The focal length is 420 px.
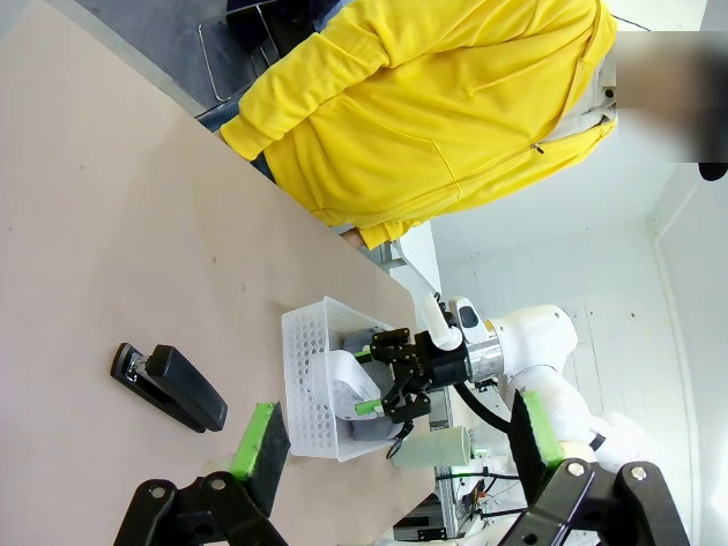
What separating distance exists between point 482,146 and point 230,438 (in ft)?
1.801

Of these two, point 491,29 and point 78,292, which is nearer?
point 78,292

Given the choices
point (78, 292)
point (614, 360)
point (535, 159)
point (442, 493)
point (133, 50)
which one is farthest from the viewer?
point (614, 360)

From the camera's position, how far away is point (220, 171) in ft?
1.650

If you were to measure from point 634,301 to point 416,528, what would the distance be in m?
2.401

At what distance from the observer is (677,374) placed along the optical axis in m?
2.512

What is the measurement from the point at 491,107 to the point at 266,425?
586mm

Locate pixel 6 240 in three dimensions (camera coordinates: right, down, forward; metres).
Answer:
(-0.263, -0.025, 0.228)

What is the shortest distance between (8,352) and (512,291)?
3413mm

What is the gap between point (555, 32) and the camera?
0.484 meters

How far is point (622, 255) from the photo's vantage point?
303.7 cm

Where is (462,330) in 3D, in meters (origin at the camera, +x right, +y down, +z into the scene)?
(0.137, 0.080, 0.567)

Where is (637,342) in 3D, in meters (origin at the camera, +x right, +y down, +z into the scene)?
(2.112, 0.528, 2.739)

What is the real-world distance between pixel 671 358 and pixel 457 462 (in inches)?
112.15

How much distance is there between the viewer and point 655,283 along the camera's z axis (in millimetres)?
2839

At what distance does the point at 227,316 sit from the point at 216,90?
1723 mm

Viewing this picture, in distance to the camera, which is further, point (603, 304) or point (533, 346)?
point (603, 304)

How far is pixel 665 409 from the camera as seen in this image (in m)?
2.459

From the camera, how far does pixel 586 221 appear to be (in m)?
3.078

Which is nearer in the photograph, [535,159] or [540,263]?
[535,159]

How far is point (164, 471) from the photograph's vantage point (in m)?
0.321

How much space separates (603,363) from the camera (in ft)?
9.131

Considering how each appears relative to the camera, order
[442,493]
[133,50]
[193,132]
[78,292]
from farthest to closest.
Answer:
[442,493]
[133,50]
[193,132]
[78,292]
